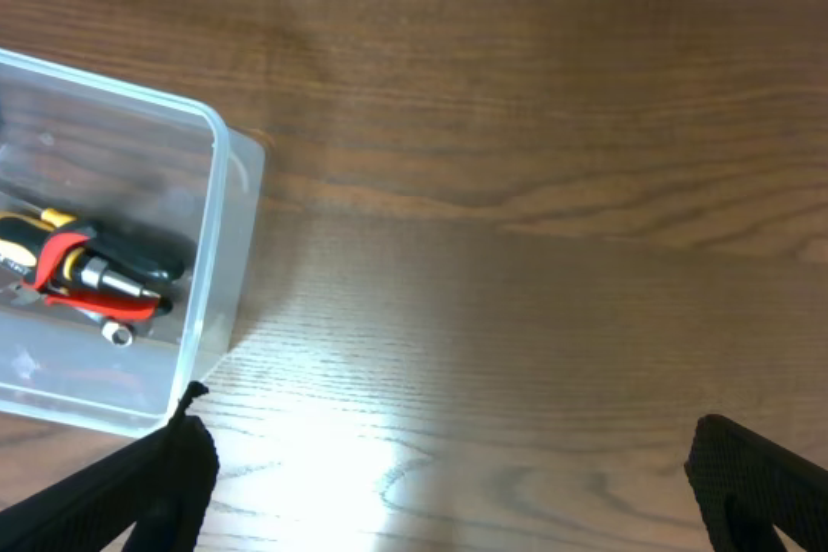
Input: How much do the fingers need to go left or right to get in line with the container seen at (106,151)?
Output: The horizontal offset in the image from the tool tip to the container is 9.5 inches left.
Input: What's the straight-line gap from fingertip to the screwdriver?
Output: The separation between the fingertips and the screwdriver measures 14.1 inches.
